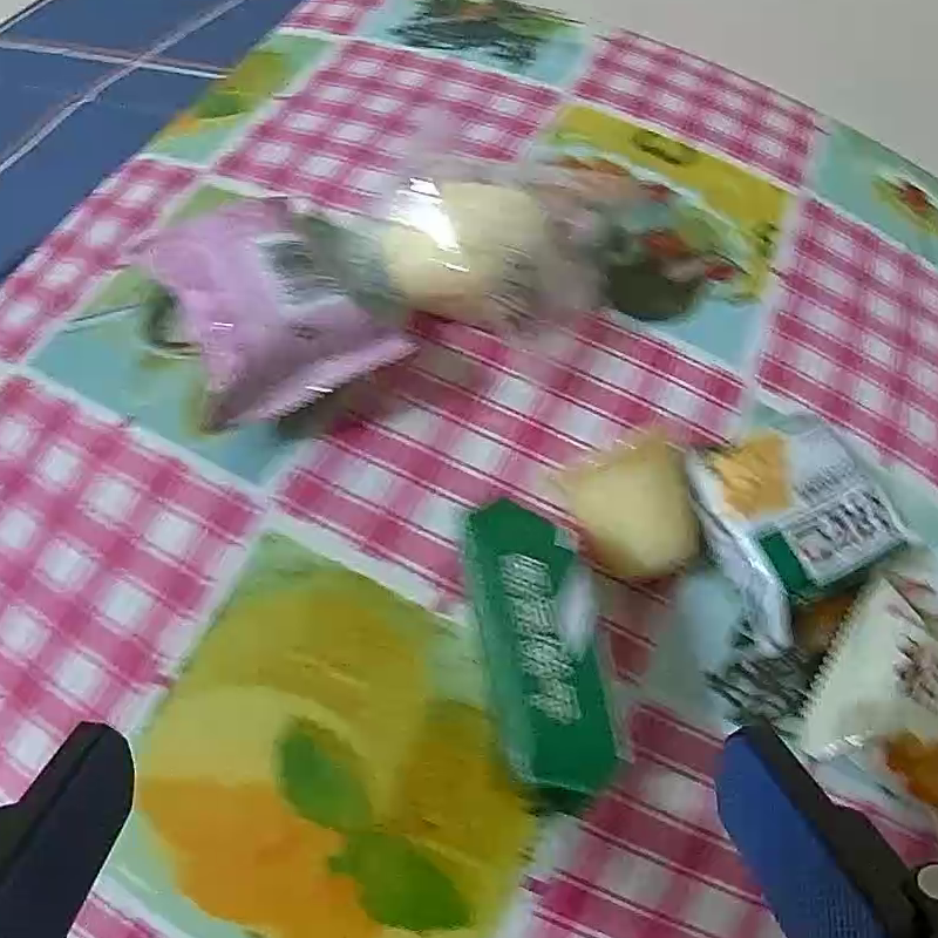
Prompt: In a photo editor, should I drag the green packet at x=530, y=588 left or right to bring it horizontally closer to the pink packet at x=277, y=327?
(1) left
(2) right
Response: 1

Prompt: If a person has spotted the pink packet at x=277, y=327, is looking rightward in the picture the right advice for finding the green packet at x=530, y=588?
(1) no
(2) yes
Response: 2

